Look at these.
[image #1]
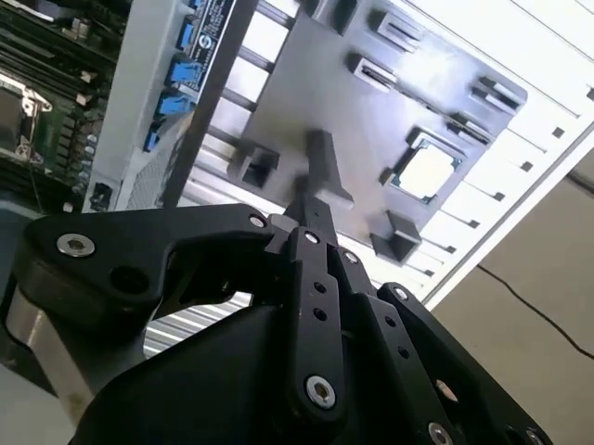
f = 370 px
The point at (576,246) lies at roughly 1376 mm from the camera.
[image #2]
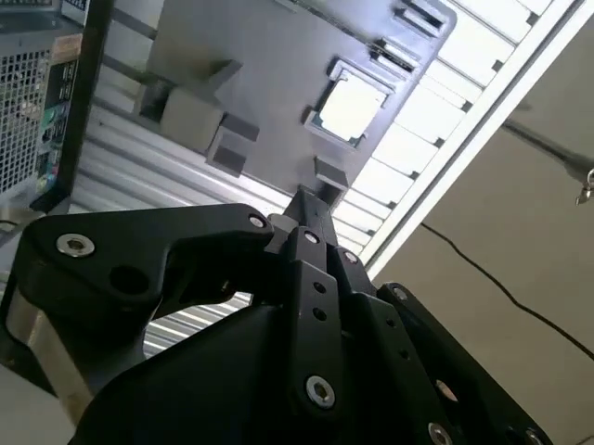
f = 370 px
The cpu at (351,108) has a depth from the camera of 320 mm.
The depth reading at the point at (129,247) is 75 mm.
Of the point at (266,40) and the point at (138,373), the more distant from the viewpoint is the point at (266,40).
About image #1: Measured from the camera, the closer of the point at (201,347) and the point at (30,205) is the point at (201,347).
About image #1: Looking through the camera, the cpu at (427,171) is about 356 mm away.
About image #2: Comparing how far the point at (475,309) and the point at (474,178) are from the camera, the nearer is the point at (474,178).
